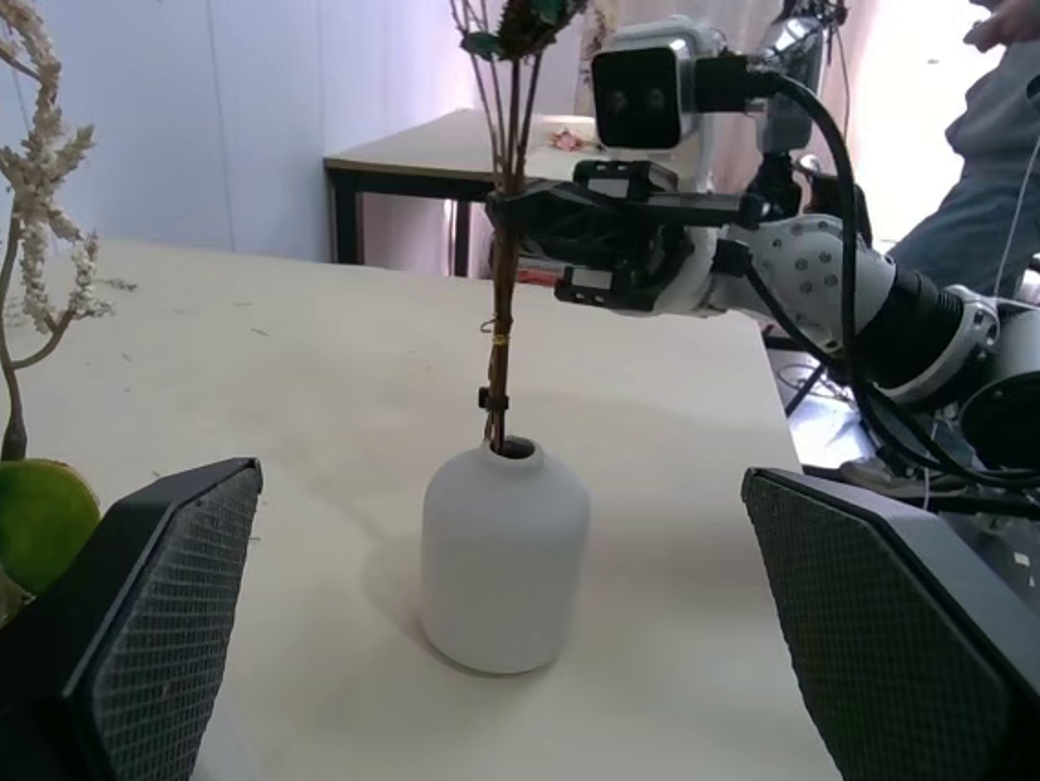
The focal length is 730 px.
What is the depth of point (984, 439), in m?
0.34
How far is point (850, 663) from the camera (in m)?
0.08
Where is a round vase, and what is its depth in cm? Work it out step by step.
Pixel: (505, 553)
Endpoints: (420, 555), (582, 564)
Span in pixels = √((582 − 420)² + (564 − 555)²) = 162 px
True span ≈ 6.8 cm
Distance = focal length × true span / span in pixels = 730 × 6.8 / 162 = 30.6 cm
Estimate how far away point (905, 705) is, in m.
0.07
